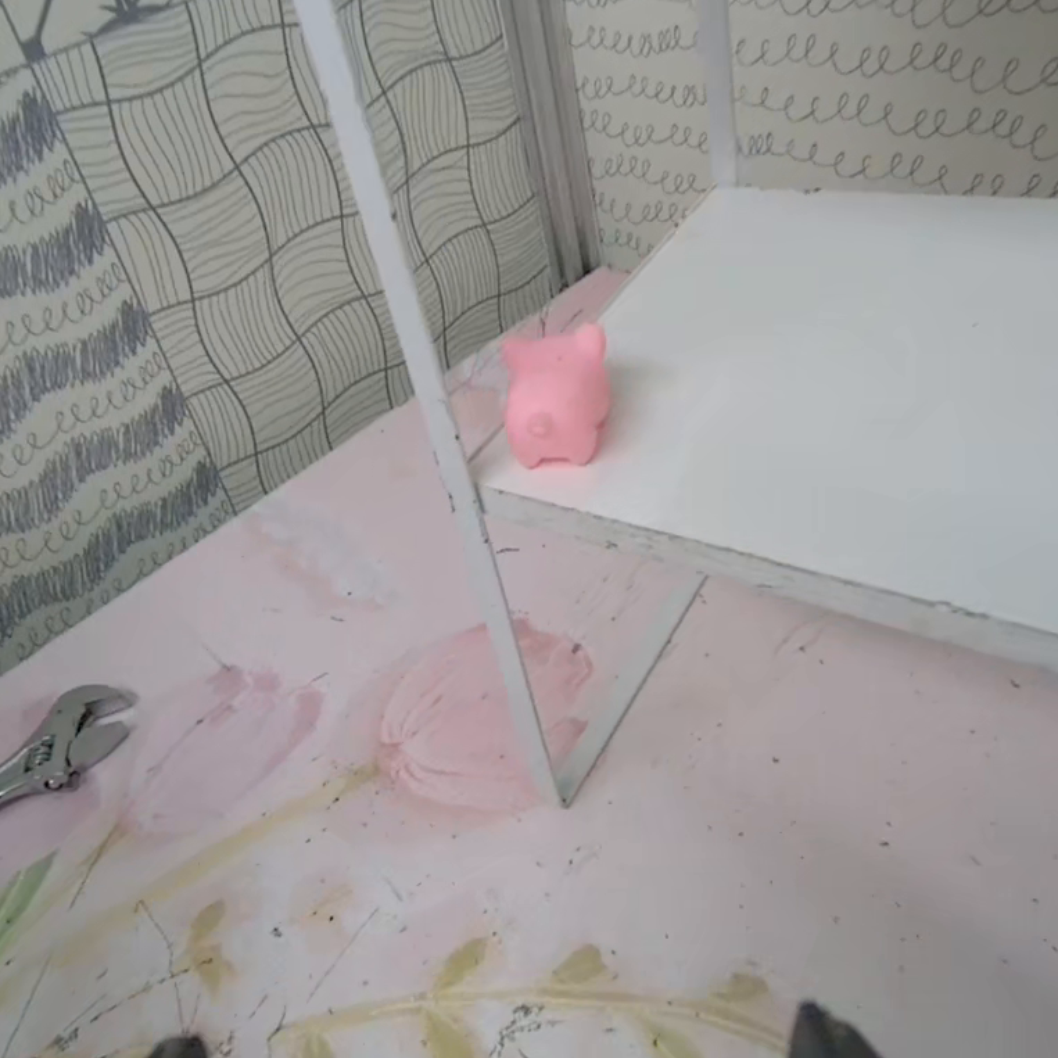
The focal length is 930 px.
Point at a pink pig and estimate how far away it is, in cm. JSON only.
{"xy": [558, 366], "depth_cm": 27.3}
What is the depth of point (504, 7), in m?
0.657
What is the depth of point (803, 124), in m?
0.560
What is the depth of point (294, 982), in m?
0.362
